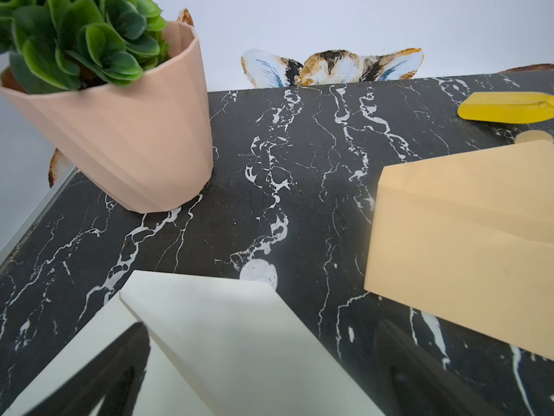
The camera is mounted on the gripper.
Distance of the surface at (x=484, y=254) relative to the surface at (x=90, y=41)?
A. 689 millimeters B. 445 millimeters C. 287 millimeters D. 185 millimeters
C
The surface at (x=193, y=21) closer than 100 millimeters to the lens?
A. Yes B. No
B
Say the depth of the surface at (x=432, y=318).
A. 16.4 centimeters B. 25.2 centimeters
A
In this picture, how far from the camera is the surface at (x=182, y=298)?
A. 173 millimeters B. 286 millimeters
A
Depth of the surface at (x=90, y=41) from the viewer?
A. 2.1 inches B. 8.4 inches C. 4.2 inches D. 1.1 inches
C
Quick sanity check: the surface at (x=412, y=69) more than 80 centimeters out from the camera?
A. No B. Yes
A
